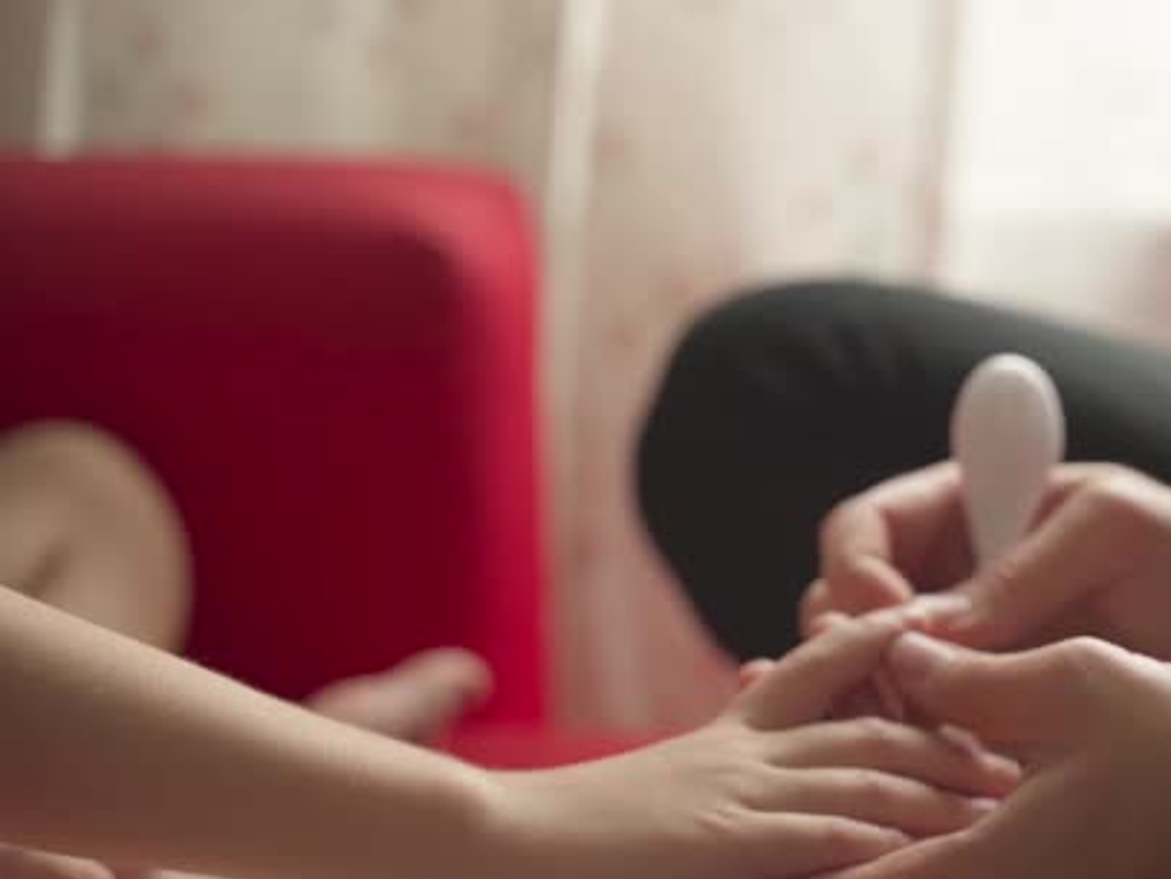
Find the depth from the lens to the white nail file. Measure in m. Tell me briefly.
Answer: About 0.900 m.
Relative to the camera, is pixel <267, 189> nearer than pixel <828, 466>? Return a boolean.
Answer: False
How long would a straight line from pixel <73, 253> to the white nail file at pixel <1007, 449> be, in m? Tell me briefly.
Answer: Approximately 0.440 m.
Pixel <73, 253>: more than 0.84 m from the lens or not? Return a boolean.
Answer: True
